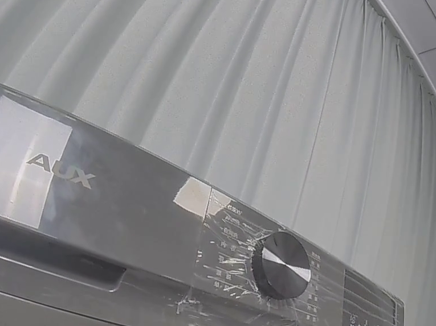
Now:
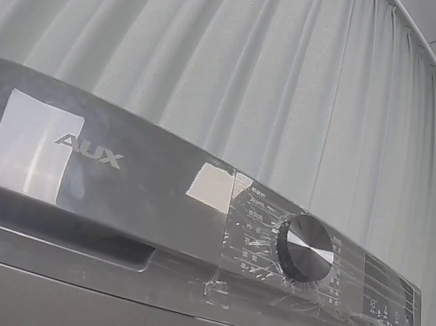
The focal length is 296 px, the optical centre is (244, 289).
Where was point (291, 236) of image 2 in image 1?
[267, 254]
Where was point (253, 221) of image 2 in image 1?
[228, 239]
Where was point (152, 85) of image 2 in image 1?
[138, 96]
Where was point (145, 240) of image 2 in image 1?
[116, 261]
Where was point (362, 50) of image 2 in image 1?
[350, 62]
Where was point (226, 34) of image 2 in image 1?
[214, 45]
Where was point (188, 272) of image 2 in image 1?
[162, 292]
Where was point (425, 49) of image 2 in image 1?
[413, 61]
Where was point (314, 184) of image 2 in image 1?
[300, 195]
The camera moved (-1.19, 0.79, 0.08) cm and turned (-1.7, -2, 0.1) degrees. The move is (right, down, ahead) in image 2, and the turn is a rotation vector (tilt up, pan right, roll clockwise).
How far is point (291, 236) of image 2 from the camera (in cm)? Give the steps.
Match in image 1: (267, 254)
Lens distortion: small
Without the rotation = (267, 254) rotated by (1.7, 2, -0.1) degrees = (277, 245)
Parallax in x = 277 - 291 = -14 px
Pixels from centre = 277 - 244 = 33 px
Depth = (focal length * move right - pixels from centre * move ahead) / parallax = (296 * (-1.19) - 33 * 0.08) / (-14) = (-352.24 - 2.64) / (-14) = -354.88 / (-14) = 25.3 cm
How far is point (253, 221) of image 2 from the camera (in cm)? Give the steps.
Match in image 1: (228, 239)
Lens distortion: small
Without the rotation = (228, 239) rotated by (1.7, 2, -0.1) degrees = (238, 230)
Parallax in x = 238 - 253 = -15 px
Pixels from centre = 238 - 244 = -6 px
Depth = (focal length * move right - pixels from centre * move ahead) / parallax = (296 * (-1.19) - (-6) * 0.08) / (-15) = (-352.24 - (-0.48)) / (-15) = -351.76 / (-15) = 23.5 cm
